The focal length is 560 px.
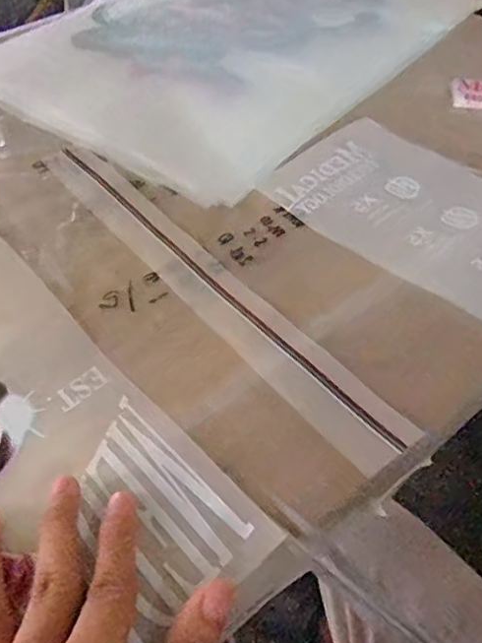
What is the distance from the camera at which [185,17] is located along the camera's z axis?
56.8 centimetres

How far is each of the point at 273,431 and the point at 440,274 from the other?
142mm

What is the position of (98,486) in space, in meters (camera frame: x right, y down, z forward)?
(-0.066, 0.077, 0.260)

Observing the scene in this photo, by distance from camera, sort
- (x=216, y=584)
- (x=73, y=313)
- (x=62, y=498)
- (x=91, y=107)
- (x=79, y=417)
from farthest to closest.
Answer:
(x=91, y=107)
(x=73, y=313)
(x=79, y=417)
(x=62, y=498)
(x=216, y=584)

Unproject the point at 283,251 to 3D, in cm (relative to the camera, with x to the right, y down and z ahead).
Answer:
(2.7, -4.4, 35.8)

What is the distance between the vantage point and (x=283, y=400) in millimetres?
286

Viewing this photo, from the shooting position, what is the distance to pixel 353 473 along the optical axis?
0.847 feet

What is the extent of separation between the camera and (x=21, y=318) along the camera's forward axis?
32.4 cm

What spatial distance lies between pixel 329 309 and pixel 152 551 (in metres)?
0.162

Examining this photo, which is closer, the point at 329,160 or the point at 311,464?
the point at 311,464

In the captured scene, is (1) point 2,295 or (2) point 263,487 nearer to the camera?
(2) point 263,487

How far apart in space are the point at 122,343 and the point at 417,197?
0.724 feet

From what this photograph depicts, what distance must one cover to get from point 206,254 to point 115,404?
115 mm

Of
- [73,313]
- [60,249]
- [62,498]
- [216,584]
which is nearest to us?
[216,584]

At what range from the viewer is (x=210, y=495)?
0.255 m

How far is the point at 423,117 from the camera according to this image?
0.444 m

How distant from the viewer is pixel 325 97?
458 millimetres

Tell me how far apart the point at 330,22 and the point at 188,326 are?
1.324 feet

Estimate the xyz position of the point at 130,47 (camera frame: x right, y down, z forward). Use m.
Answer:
(-0.104, -0.257, 0.530)

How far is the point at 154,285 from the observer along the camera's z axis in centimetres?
34.3

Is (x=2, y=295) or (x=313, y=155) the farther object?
(x=313, y=155)

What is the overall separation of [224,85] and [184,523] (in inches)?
14.84

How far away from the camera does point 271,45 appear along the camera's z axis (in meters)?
0.532
